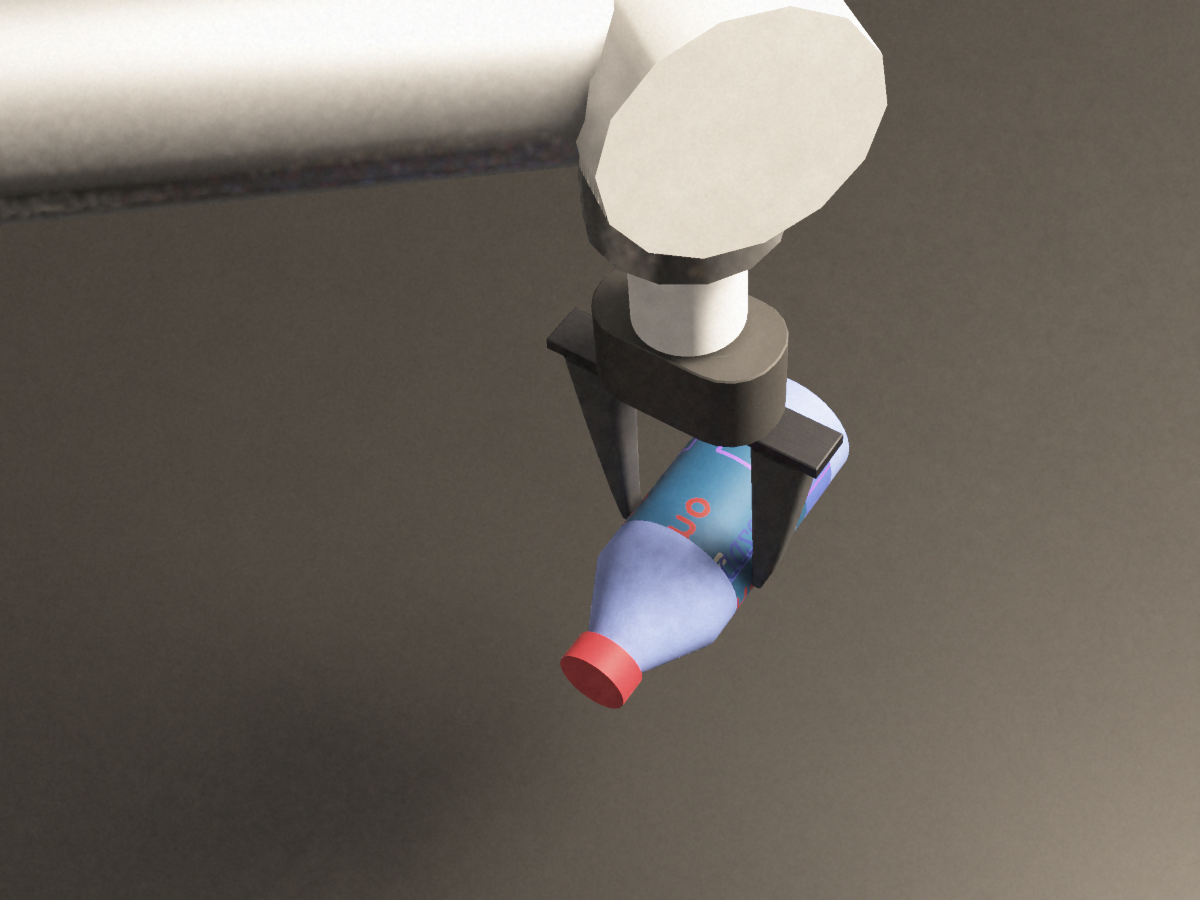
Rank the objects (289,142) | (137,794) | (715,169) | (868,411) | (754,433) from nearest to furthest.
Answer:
(289,142) → (715,169) → (754,433) → (137,794) → (868,411)

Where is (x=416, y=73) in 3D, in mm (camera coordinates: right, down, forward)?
(-47, -97, 455)

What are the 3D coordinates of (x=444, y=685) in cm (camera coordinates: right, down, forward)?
(-8.3, 12.5, 94.3)

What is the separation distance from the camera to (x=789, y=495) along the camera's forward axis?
2.099ft

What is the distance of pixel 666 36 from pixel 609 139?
3.1cm

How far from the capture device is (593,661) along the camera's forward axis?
67.8 centimetres

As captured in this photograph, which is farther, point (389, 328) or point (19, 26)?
point (389, 328)

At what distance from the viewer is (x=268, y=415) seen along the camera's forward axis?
105.9 centimetres

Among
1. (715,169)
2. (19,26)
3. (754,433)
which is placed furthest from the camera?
(754,433)

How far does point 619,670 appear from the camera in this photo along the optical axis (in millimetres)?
680

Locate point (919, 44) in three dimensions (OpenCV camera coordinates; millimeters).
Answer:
(232, -295, 1288)

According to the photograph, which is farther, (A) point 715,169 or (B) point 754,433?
(B) point 754,433

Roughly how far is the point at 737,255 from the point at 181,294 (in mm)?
651

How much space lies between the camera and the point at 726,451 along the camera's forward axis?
0.718 m

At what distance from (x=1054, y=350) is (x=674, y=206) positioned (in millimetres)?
657

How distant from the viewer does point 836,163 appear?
0.509 meters

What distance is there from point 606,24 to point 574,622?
53.9cm

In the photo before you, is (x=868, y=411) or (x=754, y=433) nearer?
(x=754, y=433)

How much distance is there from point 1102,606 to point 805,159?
0.553 m

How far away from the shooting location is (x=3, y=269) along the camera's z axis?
113.2cm

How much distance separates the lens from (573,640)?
96.2 centimetres

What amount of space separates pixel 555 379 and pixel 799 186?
0.576m

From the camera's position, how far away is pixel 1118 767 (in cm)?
91.9
